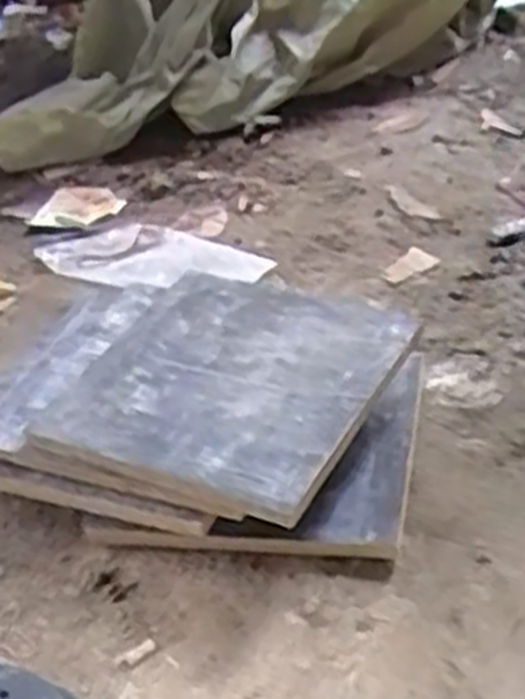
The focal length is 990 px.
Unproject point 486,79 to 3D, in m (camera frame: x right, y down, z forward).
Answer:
(0.345, -0.415, 1.519)

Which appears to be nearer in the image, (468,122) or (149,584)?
(149,584)

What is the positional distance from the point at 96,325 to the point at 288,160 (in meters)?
0.480

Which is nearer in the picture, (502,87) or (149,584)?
(149,584)

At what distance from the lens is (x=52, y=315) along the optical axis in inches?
42.37

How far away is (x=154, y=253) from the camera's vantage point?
115.3 centimetres

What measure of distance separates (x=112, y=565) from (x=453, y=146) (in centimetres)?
78.5

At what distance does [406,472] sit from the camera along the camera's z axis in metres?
0.798

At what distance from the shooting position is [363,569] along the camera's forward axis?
74.6 centimetres

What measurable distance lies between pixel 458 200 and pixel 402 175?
99 millimetres

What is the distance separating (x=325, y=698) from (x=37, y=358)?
45.4cm

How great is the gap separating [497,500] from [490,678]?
0.544 feet

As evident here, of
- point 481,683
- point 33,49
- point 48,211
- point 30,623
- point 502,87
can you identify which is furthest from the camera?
point 33,49

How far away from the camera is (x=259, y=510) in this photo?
0.704 meters

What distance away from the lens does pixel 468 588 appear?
722 millimetres

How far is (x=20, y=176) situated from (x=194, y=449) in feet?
2.424

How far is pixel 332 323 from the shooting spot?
0.863m

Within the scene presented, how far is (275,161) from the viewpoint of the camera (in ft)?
4.333

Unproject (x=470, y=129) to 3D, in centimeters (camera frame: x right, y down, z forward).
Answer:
(28.7, -30.4, 136.2)

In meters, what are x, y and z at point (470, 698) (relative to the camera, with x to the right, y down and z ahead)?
(0.141, 0.238, 0.657)

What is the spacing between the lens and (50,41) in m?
1.729

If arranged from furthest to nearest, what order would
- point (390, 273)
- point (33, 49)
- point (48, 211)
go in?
point (33, 49)
point (48, 211)
point (390, 273)

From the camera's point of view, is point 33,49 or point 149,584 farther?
point 33,49
